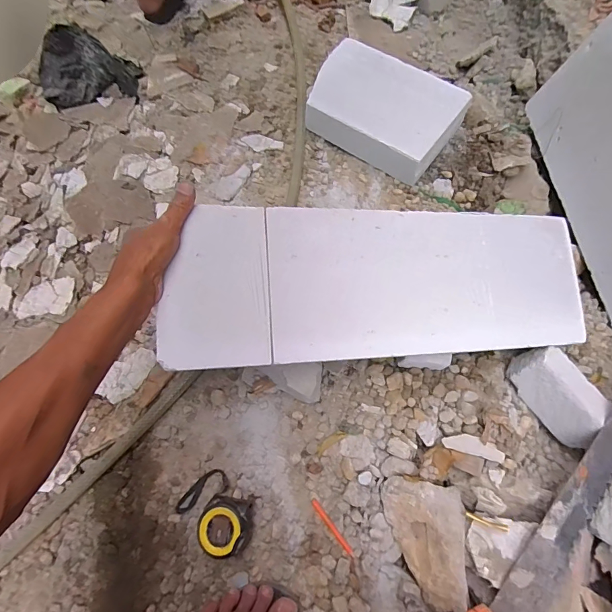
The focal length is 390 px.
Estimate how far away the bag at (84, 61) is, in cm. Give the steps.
Edges: (38, 72), (143, 72)
Real span parallel to the image plane: about 23.5 cm
Span in pixels = 143 - 38 = 105 px
Distance = focal length * real span / span in pixels = 390 * 23.5 / 105 = 87.3 cm
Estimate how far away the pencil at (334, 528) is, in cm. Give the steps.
Edges: (311, 499), (353, 557)
Real span parallel to the image plane: about 10.4 cm
Span in pixels = sqrt((353 - 311)^2 + (557 - 499)^2) = 72 px
Distance = focal length * real span / span in pixels = 390 * 10.4 / 72 = 56.3 cm
